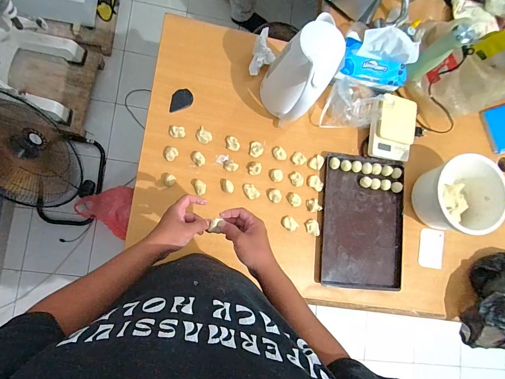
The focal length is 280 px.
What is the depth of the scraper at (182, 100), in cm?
75.8
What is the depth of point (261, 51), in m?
0.742
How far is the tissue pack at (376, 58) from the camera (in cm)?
75.4
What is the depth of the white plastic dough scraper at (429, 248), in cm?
82.3
